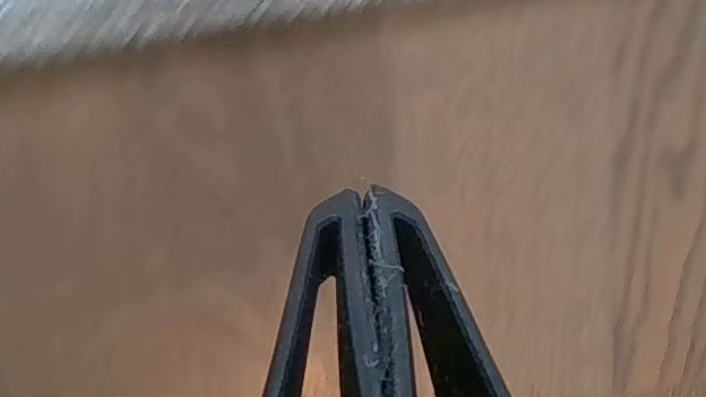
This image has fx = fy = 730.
From where the picture was taken, pixel (532, 370) is about 18.0 inches away.
Of pixel (596, 135) and pixel (74, 18), the one nearer the lens is pixel (74, 18).
The vector from pixel (509, 327) to pixel (465, 121) has a length of 5.2 inches.
